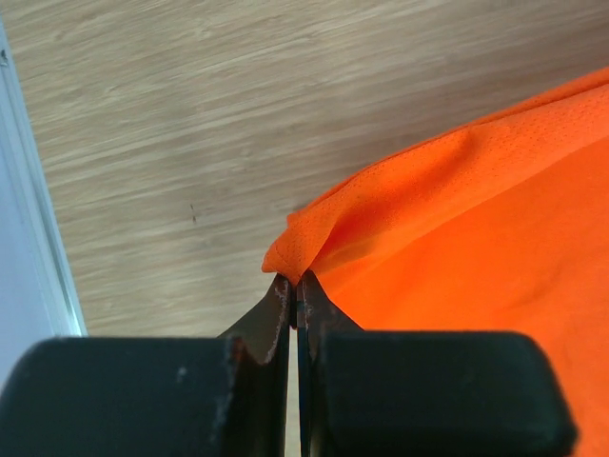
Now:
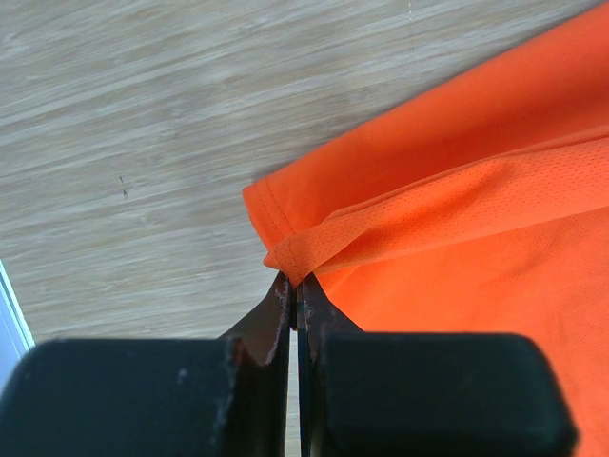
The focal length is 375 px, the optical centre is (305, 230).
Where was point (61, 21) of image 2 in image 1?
[154, 77]
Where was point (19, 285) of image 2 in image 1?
[87, 301]
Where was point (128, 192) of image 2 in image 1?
[197, 219]
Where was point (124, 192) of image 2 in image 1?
[193, 219]
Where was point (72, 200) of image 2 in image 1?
[146, 225]
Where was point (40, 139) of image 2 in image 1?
[123, 172]
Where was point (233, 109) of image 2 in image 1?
[295, 149]
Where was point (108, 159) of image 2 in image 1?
[181, 190]
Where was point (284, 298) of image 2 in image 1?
on the gripper
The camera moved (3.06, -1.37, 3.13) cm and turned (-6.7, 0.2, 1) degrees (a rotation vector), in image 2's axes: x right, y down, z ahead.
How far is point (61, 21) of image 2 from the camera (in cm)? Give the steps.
Match in image 1: (154, 77)
Lens distortion: small
Corrected for the turn = (154, 77) rotated by (6.7, -0.2, -1) degrees = (141, 26)
Shift in x = 141 − 61 = 80 px
Pixels from centre = 141 − 305 = -164 px
Depth = (focal length × move right − pixels from centre × move ahead) / shift = (375 × 3.06 − (-164) × 3.13) / 80 = (1147.5 − (-513.32)) / 80 = 1660.82 / 80 = 20.8 cm
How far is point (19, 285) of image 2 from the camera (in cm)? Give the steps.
Match in image 1: (87, 301)
Lens distortion: small
Corrected for the turn = (87, 301) rotated by (6.7, -0.2, -1) degrees = (90, 260)
Shift in x = 90 − 19 = 71 px
Pixels from centre = 90 − 305 = -215 px
Depth = (focal length × move right − pixels from centre × move ahead) / shift = (375 × 3.06 − (-215) × 3.13) / 71 = (1147.5 − (-672.95)) / 71 = 1820.45 / 71 = 25.6 cm
